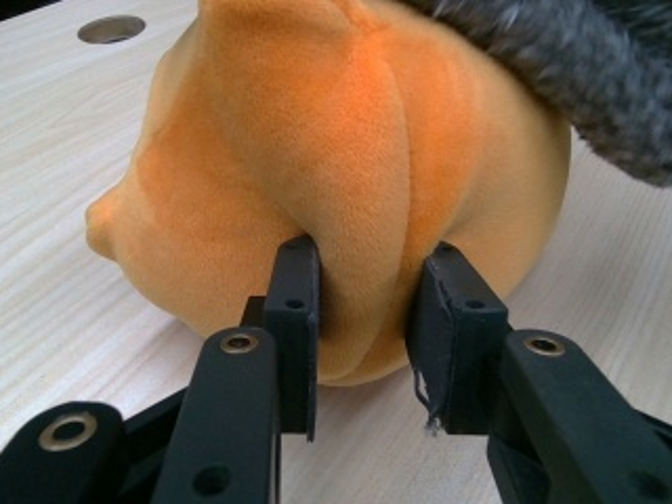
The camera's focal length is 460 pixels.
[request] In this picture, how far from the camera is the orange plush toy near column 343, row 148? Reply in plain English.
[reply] Looking through the camera, the orange plush toy near column 343, row 148 is about 0.096 m away.
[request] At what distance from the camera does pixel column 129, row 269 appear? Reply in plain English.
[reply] The estimated depth of pixel column 129, row 269 from the camera is 0.125 m.
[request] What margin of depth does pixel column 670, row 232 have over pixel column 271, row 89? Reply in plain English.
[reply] Relative to the camera, pixel column 670, row 232 is deeper than pixel column 271, row 89 by 0.107 m.
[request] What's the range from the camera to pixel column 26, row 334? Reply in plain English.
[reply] The picture puts pixel column 26, row 334 at a depth of 0.167 m.
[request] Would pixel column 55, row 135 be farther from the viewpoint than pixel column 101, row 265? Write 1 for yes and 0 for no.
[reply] 1
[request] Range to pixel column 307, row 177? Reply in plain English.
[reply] By my estimate, pixel column 307, row 177 is 0.085 m from the camera.
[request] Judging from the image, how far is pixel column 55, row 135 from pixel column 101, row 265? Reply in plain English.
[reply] In the real scene, pixel column 55, row 135 and pixel column 101, row 265 are separated by 0.111 m, point to point.
